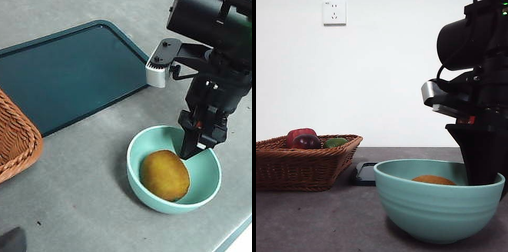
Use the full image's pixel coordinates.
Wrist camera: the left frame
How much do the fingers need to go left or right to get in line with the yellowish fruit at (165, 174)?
Roughly 0.4 inches right.

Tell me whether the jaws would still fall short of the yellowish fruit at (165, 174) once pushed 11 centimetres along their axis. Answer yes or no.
yes

